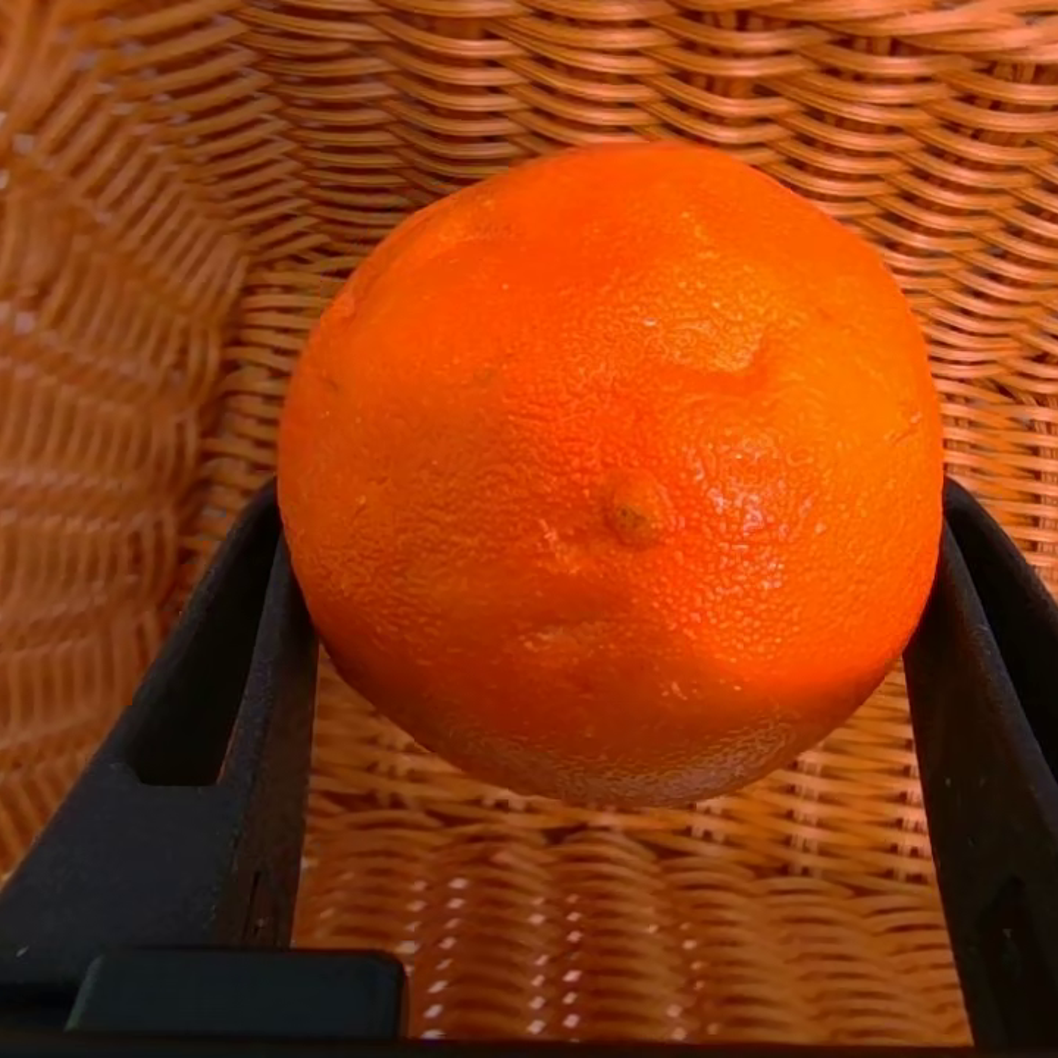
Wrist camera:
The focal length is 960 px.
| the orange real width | 0.065 m |
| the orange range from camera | 0.080 m |
